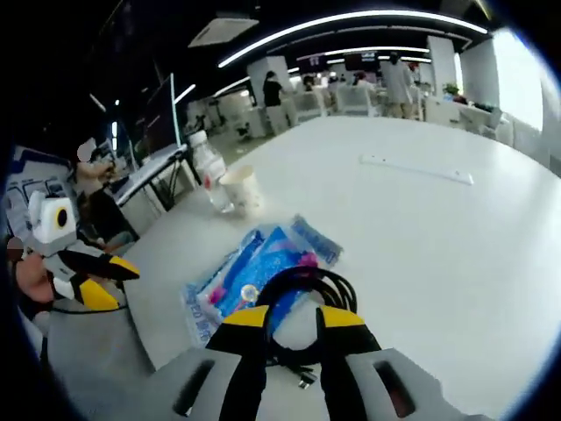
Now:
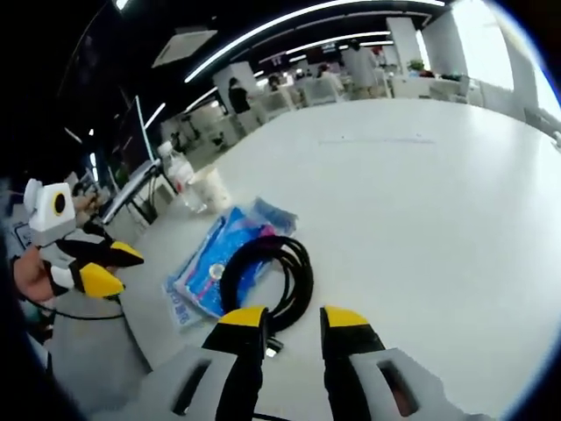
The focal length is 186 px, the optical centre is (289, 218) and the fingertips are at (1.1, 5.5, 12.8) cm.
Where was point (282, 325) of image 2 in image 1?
[316, 359]
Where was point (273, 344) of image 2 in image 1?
[308, 377]
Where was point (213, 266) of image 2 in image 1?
[245, 287]
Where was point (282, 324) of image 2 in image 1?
[316, 357]
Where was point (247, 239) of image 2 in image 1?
[286, 263]
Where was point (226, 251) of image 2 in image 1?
[261, 272]
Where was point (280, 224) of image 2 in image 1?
[323, 252]
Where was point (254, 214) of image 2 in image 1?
[295, 236]
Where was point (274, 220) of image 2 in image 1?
[318, 248]
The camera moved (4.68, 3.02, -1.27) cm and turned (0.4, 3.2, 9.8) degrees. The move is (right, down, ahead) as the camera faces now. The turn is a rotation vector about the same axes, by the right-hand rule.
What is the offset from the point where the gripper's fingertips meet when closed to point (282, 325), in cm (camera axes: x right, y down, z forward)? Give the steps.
Match in image 1: (316, 359)
Lens distortion: too large to triangulate
Depth: about 14.6 cm
Right of the camera: about -0.6 cm
Down from the camera: about 9.6 cm
Offset = (right, down, depth) - fingertips = (-0.6, 9.6, 14.6) - (1.1, 5.5, 12.8) = (-1.7, 4.1, 1.8) cm
Between the fingers? no
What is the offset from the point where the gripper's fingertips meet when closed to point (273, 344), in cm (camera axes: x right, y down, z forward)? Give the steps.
Match in image 1: (308, 377)
Lens distortion: too large to triangulate
Depth: about 13.5 cm
Right of the camera: about -1.4 cm
Down from the camera: about 11.0 cm
Offset = (right, down, depth) - fingertips = (-1.4, 11.0, 13.5) - (1.1, 5.5, 12.8) = (-2.5, 5.5, 0.7) cm
Between the fingers? no
